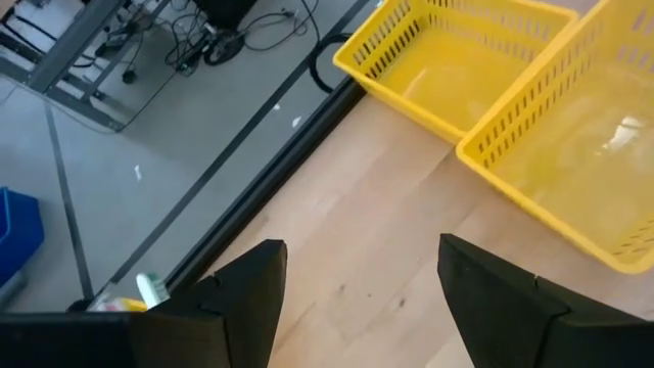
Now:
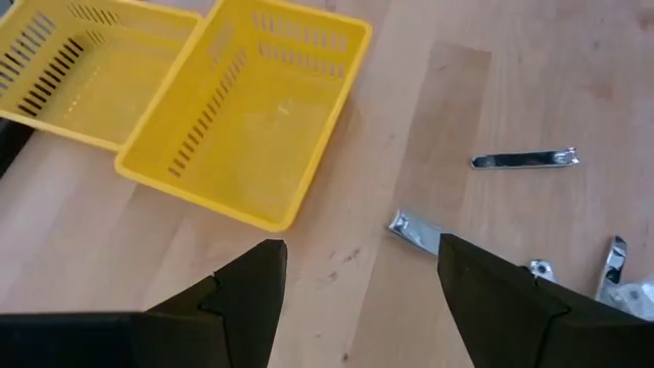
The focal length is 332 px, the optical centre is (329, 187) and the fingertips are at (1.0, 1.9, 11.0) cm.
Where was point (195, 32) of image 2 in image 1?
[566, 31]
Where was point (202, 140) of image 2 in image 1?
[518, 140]
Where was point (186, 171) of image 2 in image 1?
[494, 165]
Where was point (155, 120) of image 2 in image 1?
[499, 115]
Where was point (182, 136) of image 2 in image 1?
[507, 133]
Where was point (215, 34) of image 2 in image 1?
[584, 34]
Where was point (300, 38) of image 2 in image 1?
out of view
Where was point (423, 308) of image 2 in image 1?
out of view
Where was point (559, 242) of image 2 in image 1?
out of view
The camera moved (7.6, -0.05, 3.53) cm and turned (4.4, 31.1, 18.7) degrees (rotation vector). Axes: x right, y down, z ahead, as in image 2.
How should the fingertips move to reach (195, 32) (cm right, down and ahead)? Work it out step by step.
Same point in image 1: (566, 31)
Lens distortion: small
Without the rotation = (566, 31) rotated by (-4.4, -31.1, -18.7) degrees = (309, 53)
Parallax in x = 309 - 195 = 114 px
Pixels from centre = 309 - 329 = -20 px
Depth = (focal length * move right - pixels from centre * move ahead) / parallax = (332 * 7.6 - (-20) * 3.53) / 114 = (2523.2 - (-70.6)) / 114 = 2593.8 / 114 = 22.8 cm
Right of the camera: about -9.3 cm
Down from the camera: about -10.7 cm
Offset = (right, down, depth) - fingertips = (-9.3, -10.7, 22.8) - (1.0, 1.9, 11.0) = (-10.3, -12.6, 11.8) cm
Would the fingertips close on that exact spot? no
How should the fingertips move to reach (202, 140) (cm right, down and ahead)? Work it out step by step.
Same point in image 1: (518, 140)
Lens distortion: small
Without the rotation = (518, 140) rotated by (-4.4, -31.1, -18.7) degrees = (305, 147)
Parallax in x = 305 - 202 = 103 px
Pixels from centre = 305 - 329 = -24 px
Depth = (focal length * move right - pixels from centre * move ahead) / parallax = (332 * 7.6 - (-24) * 3.53) / 103 = (2523.2 - (-84.72)) / 103 = 2607.92 / 103 = 25.3 cm
Right of the camera = (x - centre x) * depth / focal length = (202 - 329) * 25.3 / 332 = -9.7 cm
Down from the camera = (y - centre y) * depth / focal length = (140 - 187) * 25.3 / 332 = -3.6 cm
Offset = (right, down, depth) - fingertips = (-9.7, -3.6, 25.3) - (1.0, 1.9, 11.0) = (-10.7, -5.5, 14.3) cm
Would the fingertips close on that exact spot? no
